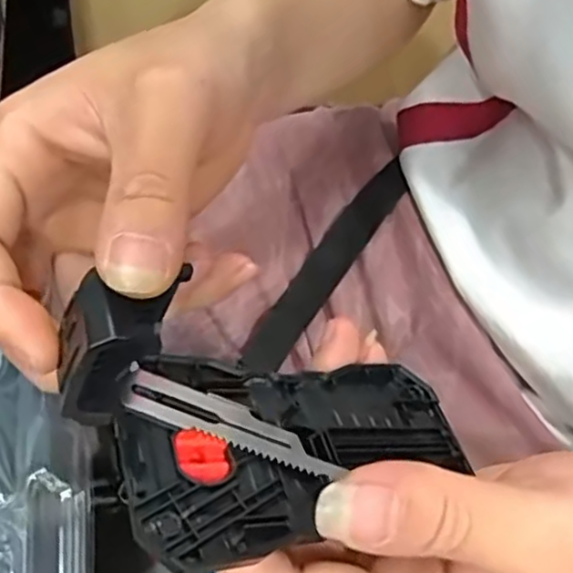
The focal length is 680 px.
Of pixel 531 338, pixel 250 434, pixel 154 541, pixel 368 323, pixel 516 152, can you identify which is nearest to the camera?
pixel 154 541

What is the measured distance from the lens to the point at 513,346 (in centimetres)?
36.9

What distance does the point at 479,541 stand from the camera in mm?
163

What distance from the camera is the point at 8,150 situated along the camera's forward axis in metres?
0.179

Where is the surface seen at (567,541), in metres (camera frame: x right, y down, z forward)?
(0.062, 0.057, 0.161)

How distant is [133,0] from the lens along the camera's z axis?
2.154ft

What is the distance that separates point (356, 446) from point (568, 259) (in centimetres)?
19.4

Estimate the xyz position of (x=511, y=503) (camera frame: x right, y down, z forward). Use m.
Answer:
(0.052, 0.051, 0.166)

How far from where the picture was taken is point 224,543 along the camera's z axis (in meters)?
0.163

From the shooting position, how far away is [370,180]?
44.8 cm

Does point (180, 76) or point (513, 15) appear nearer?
point (180, 76)

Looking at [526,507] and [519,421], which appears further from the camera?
[519,421]

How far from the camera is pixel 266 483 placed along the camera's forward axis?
0.184m

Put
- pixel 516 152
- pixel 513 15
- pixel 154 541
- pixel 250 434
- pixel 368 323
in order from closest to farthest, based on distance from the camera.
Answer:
pixel 154 541 < pixel 250 434 < pixel 513 15 < pixel 516 152 < pixel 368 323

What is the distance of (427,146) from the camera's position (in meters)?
0.425

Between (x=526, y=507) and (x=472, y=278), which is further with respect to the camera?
(x=472, y=278)

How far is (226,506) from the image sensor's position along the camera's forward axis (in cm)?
17.1

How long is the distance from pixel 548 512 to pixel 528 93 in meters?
0.222

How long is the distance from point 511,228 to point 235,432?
0.241 m

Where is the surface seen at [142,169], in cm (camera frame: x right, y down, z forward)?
(-3.6, -2.9, 16.6)

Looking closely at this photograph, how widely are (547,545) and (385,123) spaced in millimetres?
362

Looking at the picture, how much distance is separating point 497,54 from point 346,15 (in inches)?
2.84

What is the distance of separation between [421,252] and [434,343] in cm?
5.3
